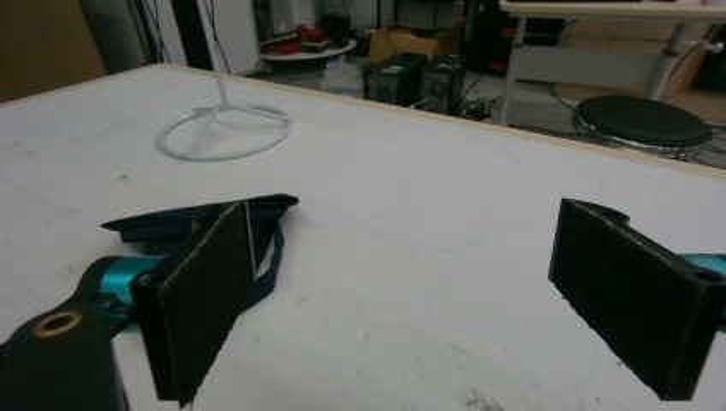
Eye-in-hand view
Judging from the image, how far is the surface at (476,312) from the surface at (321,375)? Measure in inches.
3.6

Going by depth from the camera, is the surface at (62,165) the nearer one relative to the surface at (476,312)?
no

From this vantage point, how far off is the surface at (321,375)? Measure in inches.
6.9

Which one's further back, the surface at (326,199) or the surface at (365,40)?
surface at (365,40)

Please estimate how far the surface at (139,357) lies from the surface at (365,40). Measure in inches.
133.8

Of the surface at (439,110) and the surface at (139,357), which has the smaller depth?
surface at (139,357)

